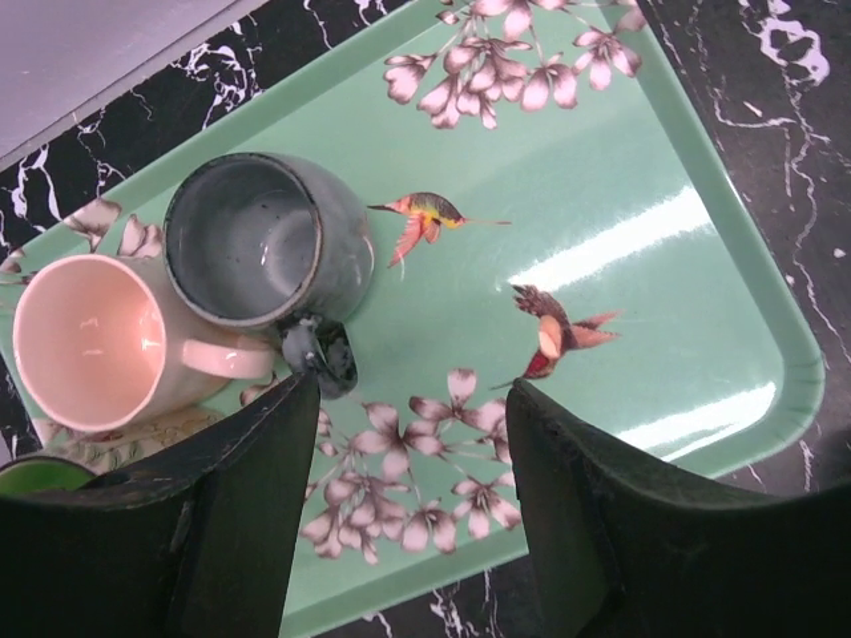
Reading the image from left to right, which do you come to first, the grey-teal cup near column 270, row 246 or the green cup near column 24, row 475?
the green cup
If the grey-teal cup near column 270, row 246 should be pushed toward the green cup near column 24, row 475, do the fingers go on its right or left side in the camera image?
right
